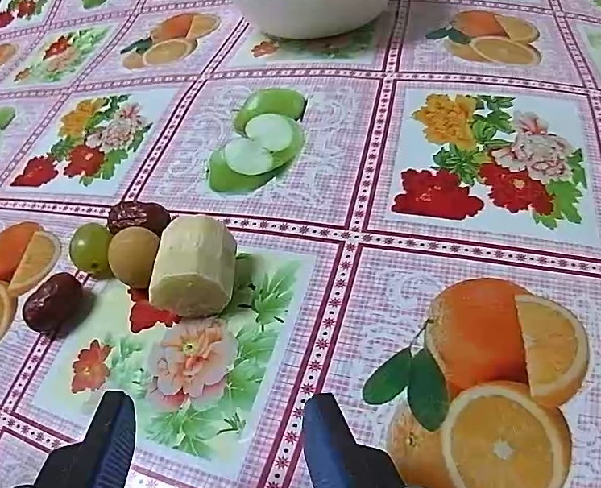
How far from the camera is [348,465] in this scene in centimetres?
9.0

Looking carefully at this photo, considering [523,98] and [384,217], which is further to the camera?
[523,98]

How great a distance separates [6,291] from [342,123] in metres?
0.200

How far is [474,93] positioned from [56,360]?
10.08 inches

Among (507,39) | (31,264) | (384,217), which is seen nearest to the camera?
(384,217)

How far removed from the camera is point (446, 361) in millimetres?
169

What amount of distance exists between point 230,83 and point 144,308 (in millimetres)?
167

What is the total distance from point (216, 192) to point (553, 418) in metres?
0.184

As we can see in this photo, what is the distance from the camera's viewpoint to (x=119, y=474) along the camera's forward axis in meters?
0.092

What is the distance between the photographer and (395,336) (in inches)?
7.06

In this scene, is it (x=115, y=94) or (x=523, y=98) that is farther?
(x=115, y=94)

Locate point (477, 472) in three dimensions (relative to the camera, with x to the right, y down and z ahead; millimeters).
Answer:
(60, 71, 141)

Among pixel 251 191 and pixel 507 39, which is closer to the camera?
pixel 251 191

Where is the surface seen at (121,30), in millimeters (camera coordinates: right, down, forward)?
(-158, -202, 409)

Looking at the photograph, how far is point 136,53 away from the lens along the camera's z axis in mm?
371

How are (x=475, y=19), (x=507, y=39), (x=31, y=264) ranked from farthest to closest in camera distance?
(x=475, y=19)
(x=507, y=39)
(x=31, y=264)

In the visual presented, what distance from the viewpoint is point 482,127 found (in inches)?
9.56

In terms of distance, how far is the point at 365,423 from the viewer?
0.524 ft

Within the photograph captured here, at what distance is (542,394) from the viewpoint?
153 millimetres

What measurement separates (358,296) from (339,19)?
0.647 feet

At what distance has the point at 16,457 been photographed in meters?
0.165

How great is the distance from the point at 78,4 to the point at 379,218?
0.433 m

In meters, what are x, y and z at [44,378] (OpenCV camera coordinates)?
(-0.110, 0.058, 0.189)
